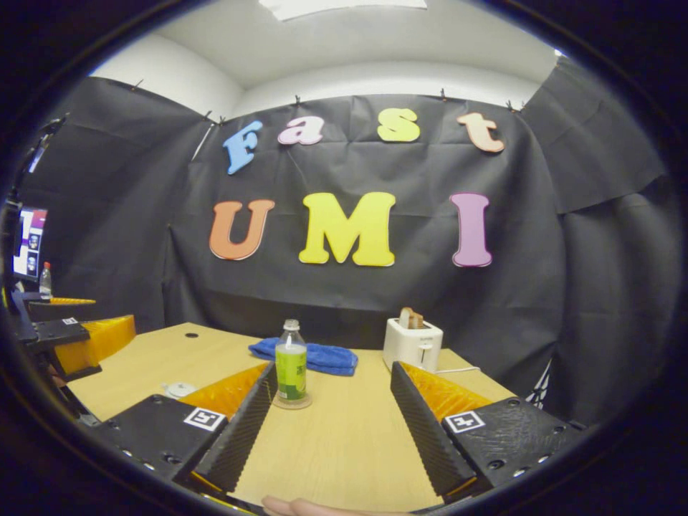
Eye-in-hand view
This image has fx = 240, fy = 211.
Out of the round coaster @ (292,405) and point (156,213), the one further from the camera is point (156,213).
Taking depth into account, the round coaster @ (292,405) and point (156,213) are 1.225 metres apart.
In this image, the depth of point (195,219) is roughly 1.013 metres.
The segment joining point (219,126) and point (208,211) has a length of 0.830 metres.
